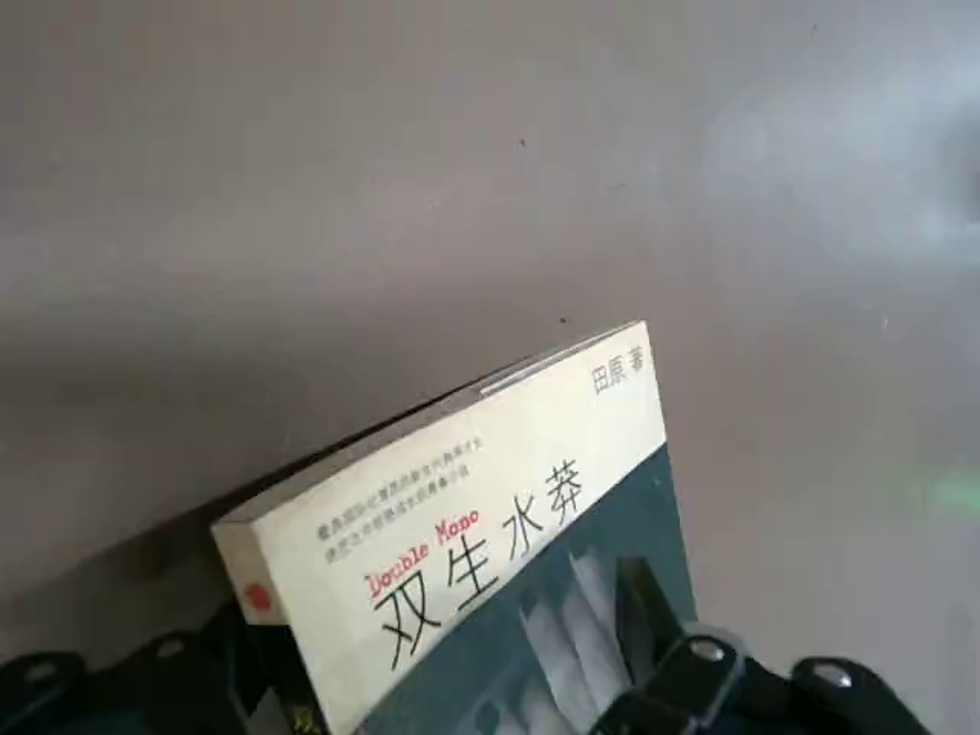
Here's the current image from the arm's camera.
Q1. How distant is the book at (x=423, y=578) from the gripper fingertips? Reply in plain English.
A1. Close to 0.7 in.

